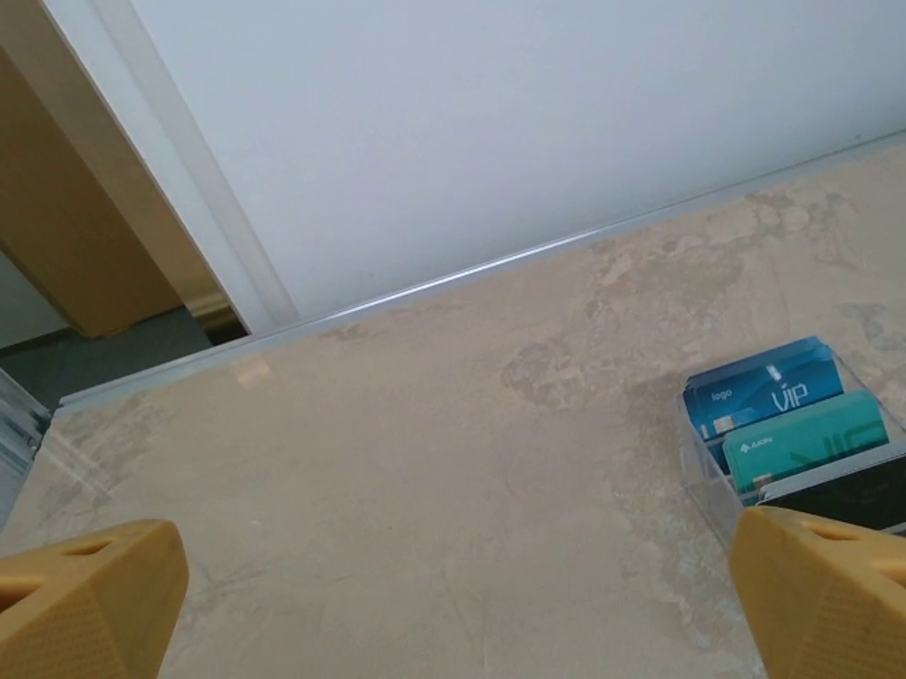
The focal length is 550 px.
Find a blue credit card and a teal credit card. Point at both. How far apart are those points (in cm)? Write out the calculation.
Blue credit card: at (765, 393), depth ≈ 32.4 cm
Teal credit card: at (809, 440), depth ≈ 30.6 cm
Gap in the image plane ≈ 2.8 cm
Depth gap = 32.4 - 30.6 = 1.8 cm
Distance = sqrt(gap in the image plane^2 + depth gap^2) = sqrt(2.8^2 + 1.8^2) = 3.3 cm
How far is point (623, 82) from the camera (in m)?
0.57
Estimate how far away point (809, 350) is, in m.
0.33
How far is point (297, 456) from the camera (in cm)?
45.6
